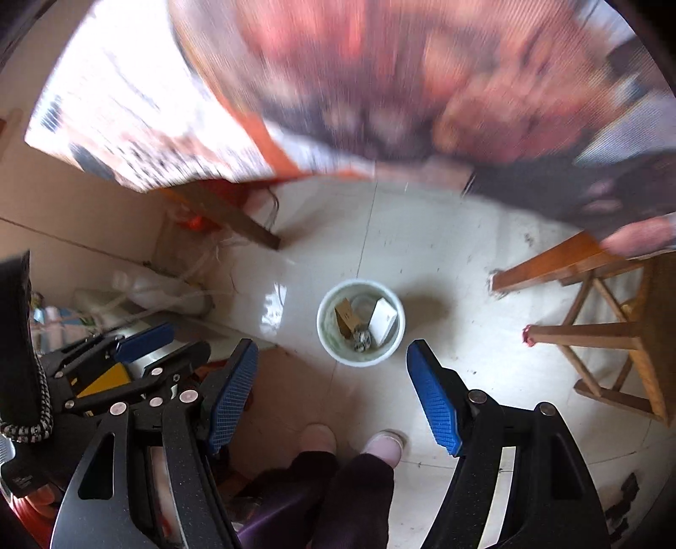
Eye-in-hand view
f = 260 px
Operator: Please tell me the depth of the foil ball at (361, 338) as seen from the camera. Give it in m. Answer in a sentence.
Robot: It's roughly 0.628m from the lens.
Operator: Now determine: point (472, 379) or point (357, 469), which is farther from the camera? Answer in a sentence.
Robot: Point (472, 379) is more distant.
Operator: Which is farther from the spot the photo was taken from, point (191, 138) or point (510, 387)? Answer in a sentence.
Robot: Point (510, 387) lies farther out.
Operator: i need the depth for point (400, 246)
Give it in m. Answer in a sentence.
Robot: The camera is 0.706m from point (400, 246).
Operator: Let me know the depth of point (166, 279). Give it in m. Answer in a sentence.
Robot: It's 0.672m away.
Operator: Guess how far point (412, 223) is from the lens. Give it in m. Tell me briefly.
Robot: Roughly 0.707m from the viewpoint.
